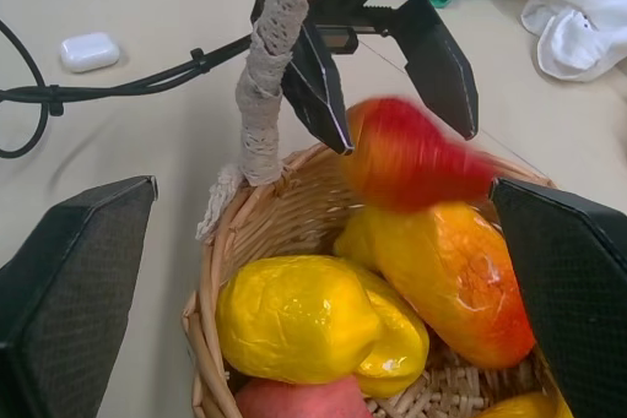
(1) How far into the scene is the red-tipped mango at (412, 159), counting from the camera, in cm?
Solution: Approx. 20.0 cm
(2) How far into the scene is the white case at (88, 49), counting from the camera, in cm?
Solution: Approx. 42.7 cm
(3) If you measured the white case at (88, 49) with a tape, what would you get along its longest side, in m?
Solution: Approx. 0.051 m
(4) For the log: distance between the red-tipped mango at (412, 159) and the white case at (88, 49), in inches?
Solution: Approx. 13.2 in
